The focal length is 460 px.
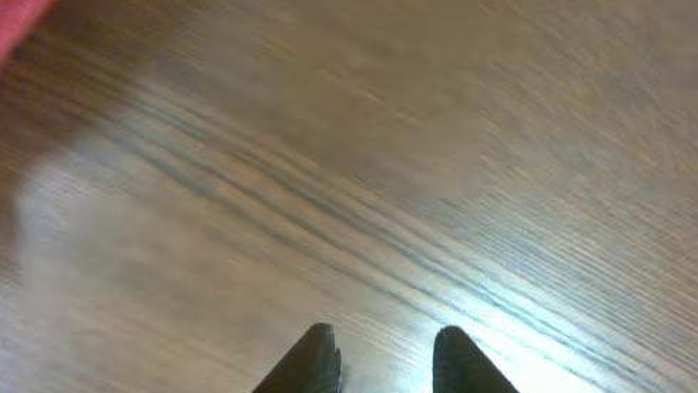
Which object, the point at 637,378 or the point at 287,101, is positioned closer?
the point at 287,101

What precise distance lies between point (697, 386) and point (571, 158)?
0.13 meters

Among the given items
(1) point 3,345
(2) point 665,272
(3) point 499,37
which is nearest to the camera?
(3) point 499,37

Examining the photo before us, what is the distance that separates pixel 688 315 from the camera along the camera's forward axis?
0.19 meters

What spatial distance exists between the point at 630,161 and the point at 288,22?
5.61 inches

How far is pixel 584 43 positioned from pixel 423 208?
0.285 feet

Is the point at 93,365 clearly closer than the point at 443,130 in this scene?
No

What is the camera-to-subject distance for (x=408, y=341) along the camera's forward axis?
0.677 feet

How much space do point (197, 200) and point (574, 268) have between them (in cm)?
16.0

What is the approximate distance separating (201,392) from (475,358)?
0.610ft

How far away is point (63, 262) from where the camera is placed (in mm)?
210

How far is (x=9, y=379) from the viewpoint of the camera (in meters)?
0.23

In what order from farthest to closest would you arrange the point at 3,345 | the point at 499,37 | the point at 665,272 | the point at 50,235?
the point at 3,345, the point at 50,235, the point at 665,272, the point at 499,37

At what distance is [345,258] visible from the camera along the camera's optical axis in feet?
0.65

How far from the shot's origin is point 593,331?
196mm

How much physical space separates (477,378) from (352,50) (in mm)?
132

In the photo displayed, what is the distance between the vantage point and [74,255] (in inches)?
8.21

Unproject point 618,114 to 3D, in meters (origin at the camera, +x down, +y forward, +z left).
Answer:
(-0.031, 0.168, -0.104)

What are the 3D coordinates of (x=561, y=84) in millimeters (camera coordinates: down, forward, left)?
(-42, 167, -81)

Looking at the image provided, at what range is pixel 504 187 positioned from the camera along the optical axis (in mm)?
181

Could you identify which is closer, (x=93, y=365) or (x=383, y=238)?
(x=383, y=238)

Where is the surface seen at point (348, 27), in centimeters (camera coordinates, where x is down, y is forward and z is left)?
(-6.2, 16.9, 0.0)

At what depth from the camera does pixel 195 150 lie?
189 millimetres
